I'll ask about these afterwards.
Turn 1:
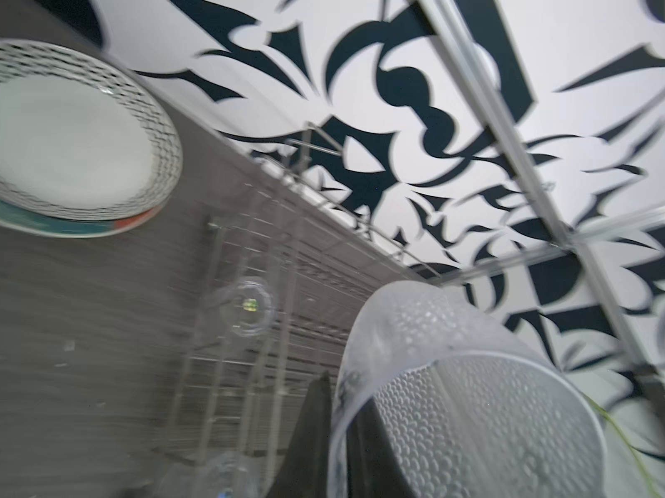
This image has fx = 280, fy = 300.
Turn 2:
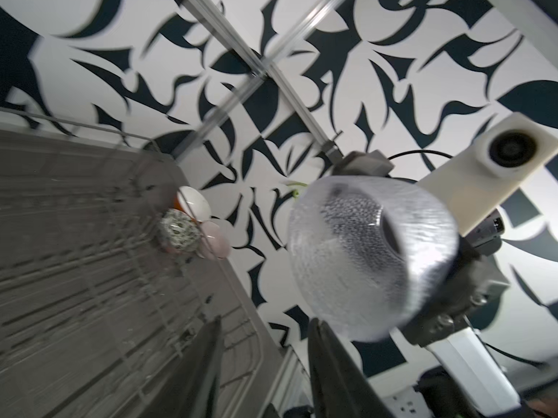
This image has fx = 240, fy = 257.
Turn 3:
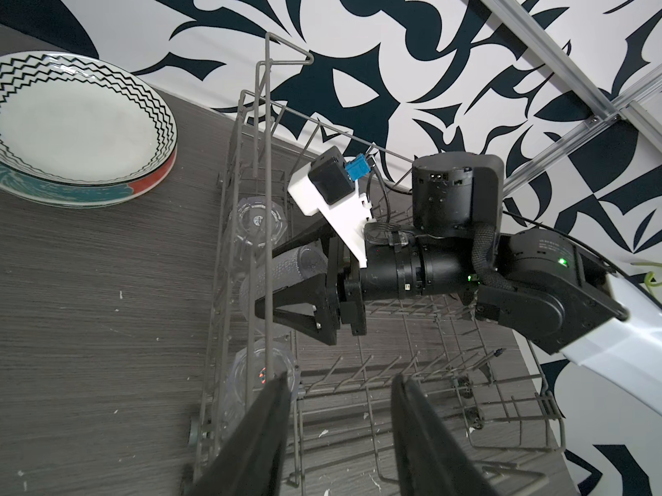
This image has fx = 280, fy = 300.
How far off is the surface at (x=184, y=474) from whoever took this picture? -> 301mm
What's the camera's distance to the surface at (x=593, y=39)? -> 544mm
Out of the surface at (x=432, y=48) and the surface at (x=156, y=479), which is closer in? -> The surface at (x=156, y=479)
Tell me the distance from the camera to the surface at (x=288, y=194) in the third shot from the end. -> 616mm
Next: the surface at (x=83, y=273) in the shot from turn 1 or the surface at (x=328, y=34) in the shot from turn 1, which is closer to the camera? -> The surface at (x=83, y=273) in the shot from turn 1
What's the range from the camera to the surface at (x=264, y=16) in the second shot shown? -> 628mm
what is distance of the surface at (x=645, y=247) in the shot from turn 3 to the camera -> 595mm
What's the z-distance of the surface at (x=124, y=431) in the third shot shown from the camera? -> 293mm
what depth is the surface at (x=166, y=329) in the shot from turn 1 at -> 368mm
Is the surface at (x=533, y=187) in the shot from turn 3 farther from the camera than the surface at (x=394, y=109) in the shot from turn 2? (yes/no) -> Yes
